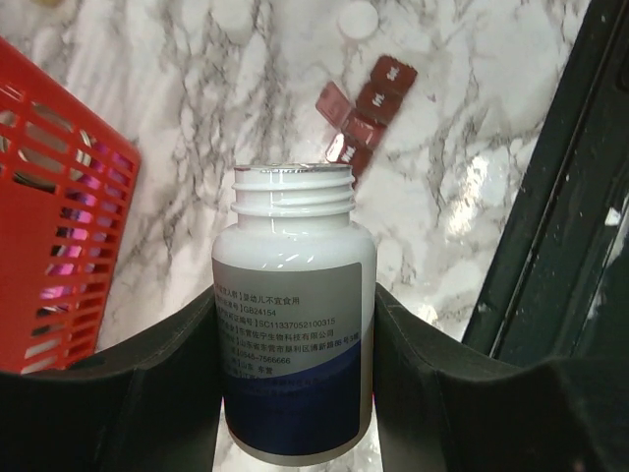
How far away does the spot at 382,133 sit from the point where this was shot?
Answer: 357 millimetres.
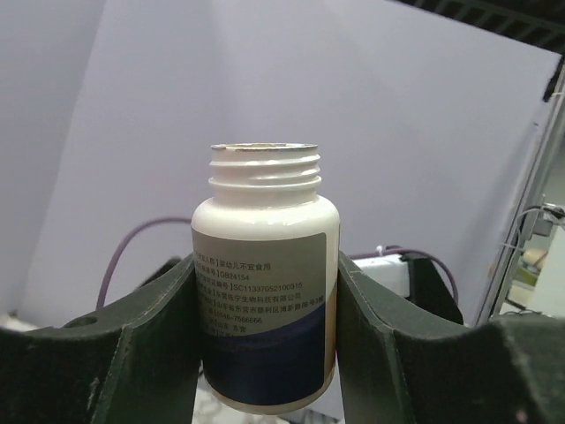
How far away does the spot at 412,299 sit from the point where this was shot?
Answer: 430 millimetres.
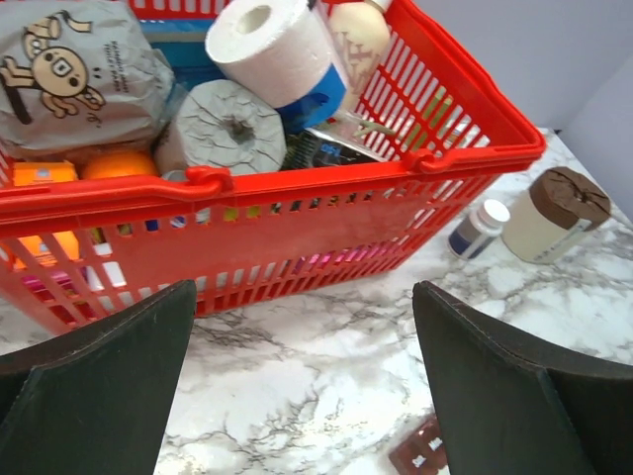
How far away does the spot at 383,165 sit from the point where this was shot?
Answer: 266 millimetres.
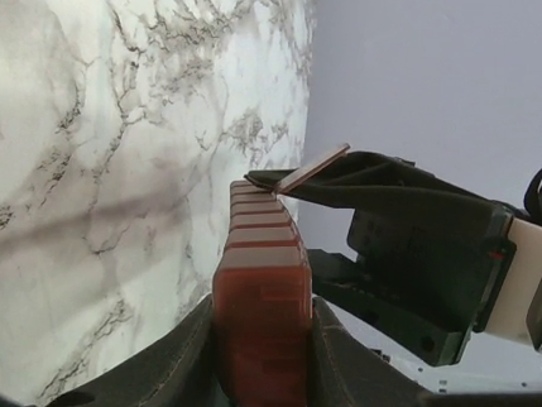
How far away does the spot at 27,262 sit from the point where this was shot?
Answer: 169 millimetres.
